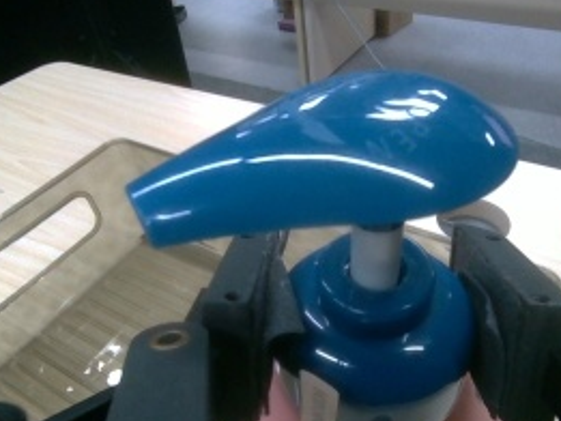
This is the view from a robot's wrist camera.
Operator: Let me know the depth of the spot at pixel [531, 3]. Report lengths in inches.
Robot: Looks like 50.2 in.
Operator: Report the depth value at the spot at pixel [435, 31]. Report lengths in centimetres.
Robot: Roughly 213.8 cm from the viewpoint.
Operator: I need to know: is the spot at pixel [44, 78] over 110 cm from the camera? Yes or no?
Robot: No
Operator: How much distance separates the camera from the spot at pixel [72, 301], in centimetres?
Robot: Approximately 30.1 cm.
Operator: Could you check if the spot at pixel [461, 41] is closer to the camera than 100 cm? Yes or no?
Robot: No
